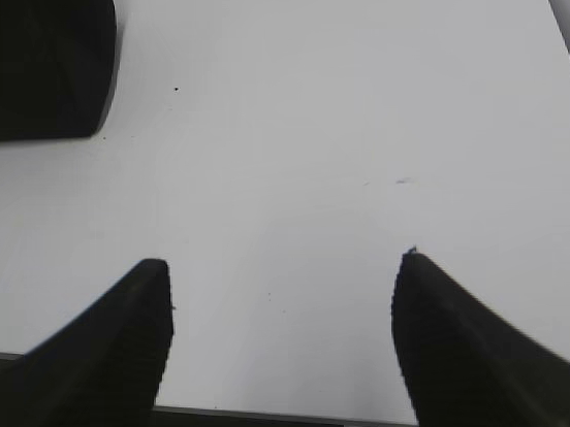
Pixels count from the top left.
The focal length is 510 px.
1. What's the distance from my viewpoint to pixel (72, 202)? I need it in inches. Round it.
Approx. 15 in.
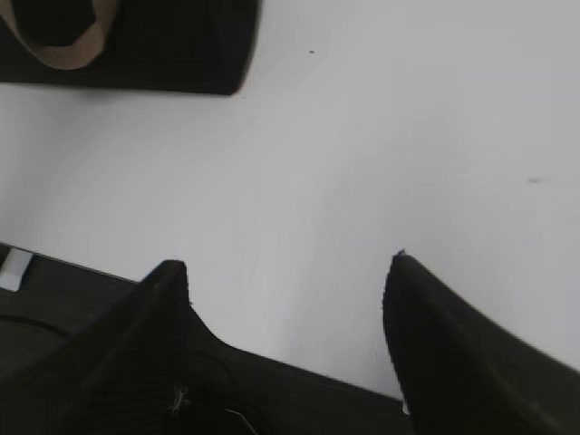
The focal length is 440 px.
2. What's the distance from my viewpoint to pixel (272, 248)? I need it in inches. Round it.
Approx. 14 in.
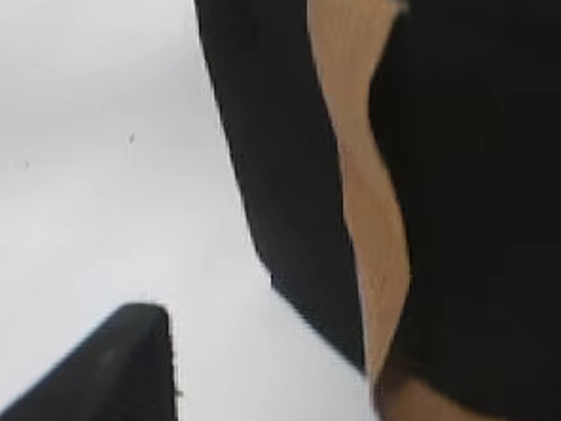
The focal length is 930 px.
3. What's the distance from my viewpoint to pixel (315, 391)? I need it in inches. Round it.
Approx. 15 in.
